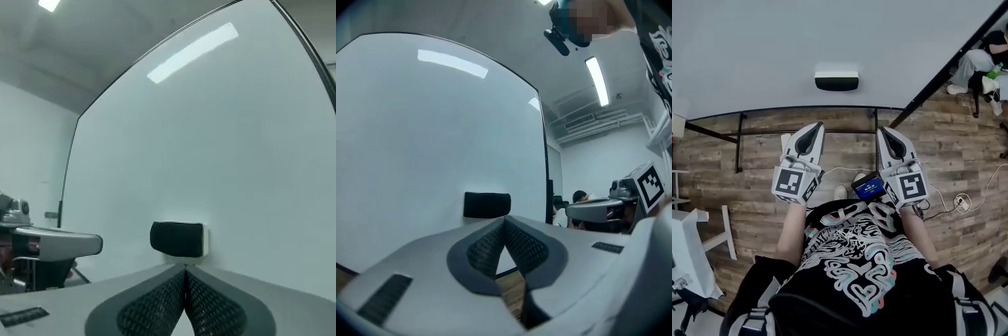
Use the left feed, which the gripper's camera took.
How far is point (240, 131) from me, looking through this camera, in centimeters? 24
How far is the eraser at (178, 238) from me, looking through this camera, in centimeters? 23
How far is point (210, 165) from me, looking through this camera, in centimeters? 26
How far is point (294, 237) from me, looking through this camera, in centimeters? 15
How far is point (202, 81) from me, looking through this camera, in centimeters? 32
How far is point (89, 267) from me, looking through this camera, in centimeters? 48
